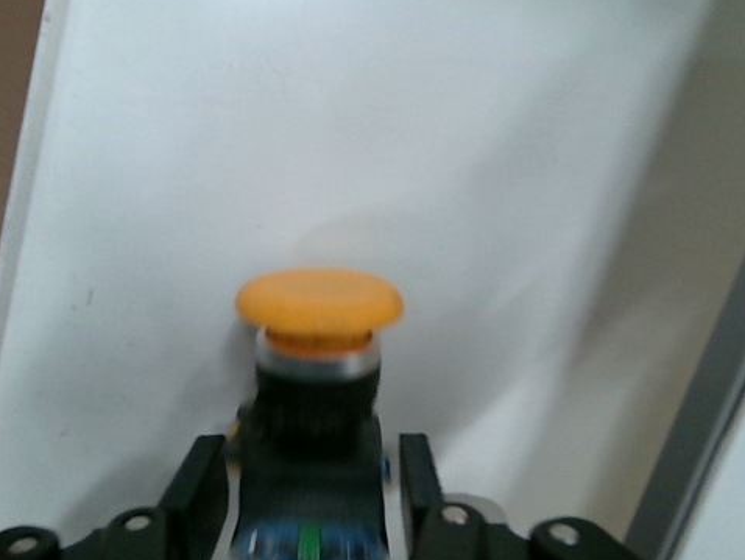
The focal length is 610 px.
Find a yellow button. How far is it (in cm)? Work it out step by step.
Pixel: (310, 308)
Edges: (239, 310), (402, 310)
Apparent span = 402 − 239 = 163 px
Actual span ≈ 4.0 cm
Depth = focal length × actual span ÷ apparent span = 610 × 4.0 ÷ 163 = 15.0 cm
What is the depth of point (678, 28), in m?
0.159
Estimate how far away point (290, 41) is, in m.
0.157
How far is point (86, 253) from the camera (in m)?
0.168
